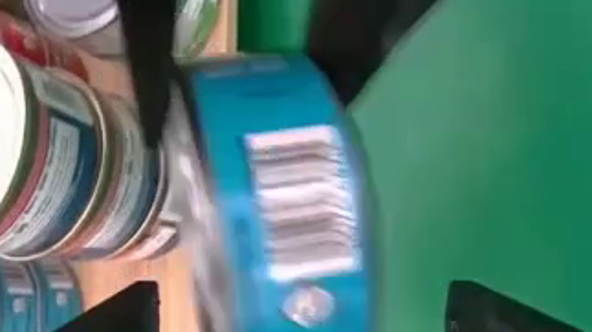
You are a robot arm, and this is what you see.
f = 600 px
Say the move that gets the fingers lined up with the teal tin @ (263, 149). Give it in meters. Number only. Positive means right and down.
[-0.008, -0.026]

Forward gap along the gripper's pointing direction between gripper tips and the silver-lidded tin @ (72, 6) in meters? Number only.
0.213

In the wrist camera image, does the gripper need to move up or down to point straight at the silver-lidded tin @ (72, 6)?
up

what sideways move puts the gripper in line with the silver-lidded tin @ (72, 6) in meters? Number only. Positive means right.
-0.101

